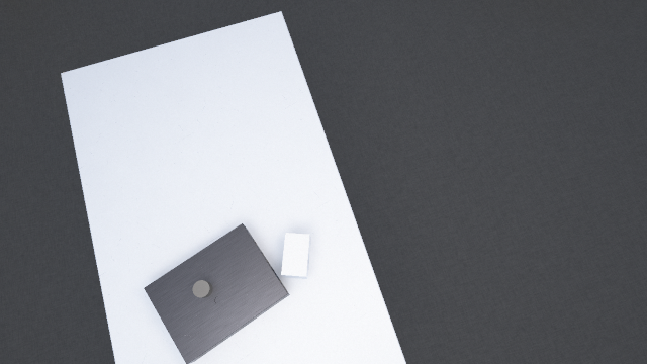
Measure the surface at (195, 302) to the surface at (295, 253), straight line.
202 mm
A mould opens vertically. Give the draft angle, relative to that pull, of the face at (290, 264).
90°
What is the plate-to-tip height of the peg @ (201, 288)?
25 mm
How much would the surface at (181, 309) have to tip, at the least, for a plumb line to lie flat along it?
90°
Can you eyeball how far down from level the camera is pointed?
74°
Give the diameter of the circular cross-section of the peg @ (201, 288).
30 mm
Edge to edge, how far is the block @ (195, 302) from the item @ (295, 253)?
9 mm
